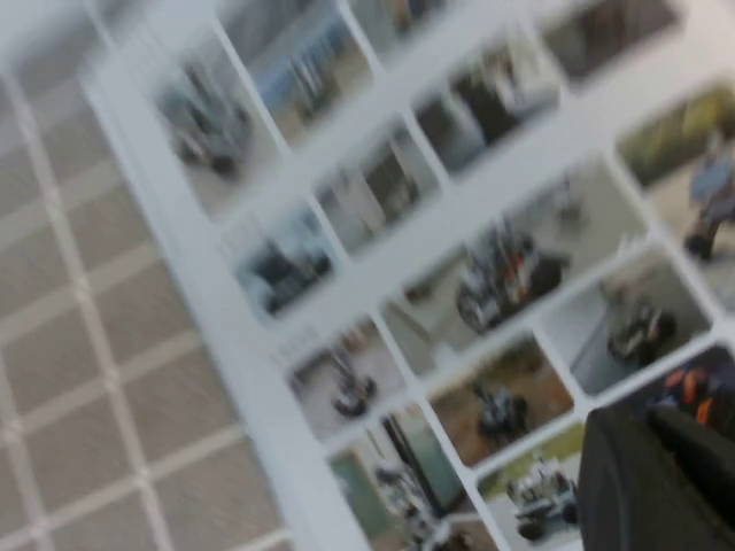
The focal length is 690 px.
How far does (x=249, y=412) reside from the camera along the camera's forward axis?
26.5 cm

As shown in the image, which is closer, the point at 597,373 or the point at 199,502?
the point at 597,373

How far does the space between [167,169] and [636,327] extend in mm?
193

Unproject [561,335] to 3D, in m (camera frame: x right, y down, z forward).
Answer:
(0.061, 0.016, 0.215)

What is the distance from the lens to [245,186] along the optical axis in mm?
272

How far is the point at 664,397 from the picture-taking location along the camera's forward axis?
204 millimetres

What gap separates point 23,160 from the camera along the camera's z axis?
0.32 metres

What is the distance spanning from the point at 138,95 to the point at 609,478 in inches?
10.49

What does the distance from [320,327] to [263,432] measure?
4.7 centimetres

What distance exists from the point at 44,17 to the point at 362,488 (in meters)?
0.25

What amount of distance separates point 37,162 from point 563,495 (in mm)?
262

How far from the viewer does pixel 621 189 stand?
0.21m

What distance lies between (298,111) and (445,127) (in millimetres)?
60

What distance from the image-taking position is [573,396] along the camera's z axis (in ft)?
0.70

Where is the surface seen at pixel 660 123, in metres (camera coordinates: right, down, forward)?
(0.092, -0.050, 0.216)

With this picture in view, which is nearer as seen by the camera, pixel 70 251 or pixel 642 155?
pixel 642 155

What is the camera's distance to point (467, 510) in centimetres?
22.5

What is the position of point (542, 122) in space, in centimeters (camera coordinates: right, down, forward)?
(5.8, -5.2, 22.5)

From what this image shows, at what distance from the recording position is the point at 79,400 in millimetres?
288

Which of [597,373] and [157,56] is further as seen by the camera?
[157,56]

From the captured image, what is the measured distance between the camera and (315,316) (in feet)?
0.83
